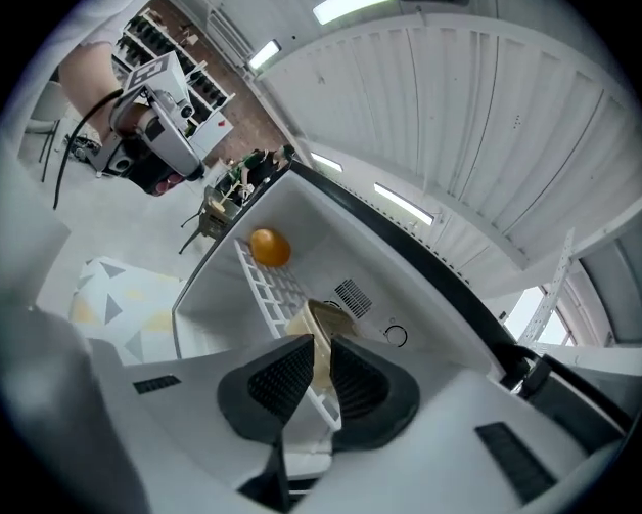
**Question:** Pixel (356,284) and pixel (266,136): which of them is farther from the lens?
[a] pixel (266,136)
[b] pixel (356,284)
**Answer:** a

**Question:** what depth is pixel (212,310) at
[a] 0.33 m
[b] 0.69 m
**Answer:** a

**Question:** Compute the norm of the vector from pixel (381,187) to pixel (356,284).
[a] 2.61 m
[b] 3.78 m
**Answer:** a

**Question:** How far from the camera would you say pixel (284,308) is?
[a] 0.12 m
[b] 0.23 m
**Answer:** b

